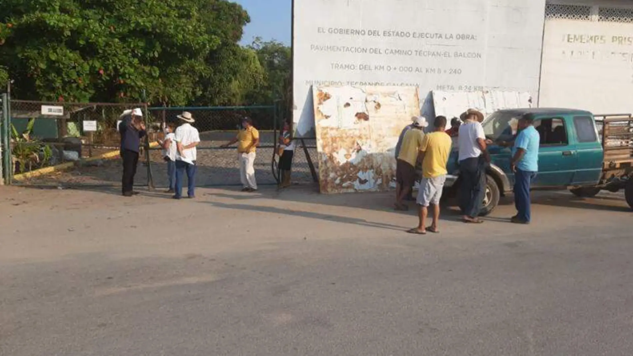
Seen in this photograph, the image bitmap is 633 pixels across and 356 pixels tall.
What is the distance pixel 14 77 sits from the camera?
1686 centimetres

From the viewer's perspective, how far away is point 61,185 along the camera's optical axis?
1243cm

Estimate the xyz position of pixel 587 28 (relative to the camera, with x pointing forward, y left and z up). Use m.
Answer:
(13.77, -6.37, 3.51)

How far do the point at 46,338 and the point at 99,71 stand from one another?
13.3m

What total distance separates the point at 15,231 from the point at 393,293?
19.0ft

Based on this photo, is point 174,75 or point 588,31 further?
point 174,75

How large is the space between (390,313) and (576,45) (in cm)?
1098

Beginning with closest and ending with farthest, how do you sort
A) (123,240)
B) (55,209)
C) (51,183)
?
(123,240) → (55,209) → (51,183)

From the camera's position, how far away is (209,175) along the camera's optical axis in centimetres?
1484

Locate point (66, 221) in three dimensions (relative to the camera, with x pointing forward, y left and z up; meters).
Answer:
(9.15, 3.90, -0.67)

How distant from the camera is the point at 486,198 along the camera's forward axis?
31.2ft

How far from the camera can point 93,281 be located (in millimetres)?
6051

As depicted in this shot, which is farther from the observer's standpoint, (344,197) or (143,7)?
(143,7)

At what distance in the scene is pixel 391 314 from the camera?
5.12 meters

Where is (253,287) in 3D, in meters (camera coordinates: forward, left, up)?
(5.85, 0.63, -1.09)

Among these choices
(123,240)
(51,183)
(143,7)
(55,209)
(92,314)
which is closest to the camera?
(92,314)

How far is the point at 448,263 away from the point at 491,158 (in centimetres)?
339

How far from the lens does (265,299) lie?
5.50m

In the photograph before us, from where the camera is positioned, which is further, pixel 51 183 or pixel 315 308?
pixel 51 183

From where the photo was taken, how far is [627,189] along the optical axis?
10203 millimetres

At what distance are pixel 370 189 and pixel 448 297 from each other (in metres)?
6.42

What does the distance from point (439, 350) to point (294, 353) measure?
109 cm

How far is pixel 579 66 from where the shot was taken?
13.7m
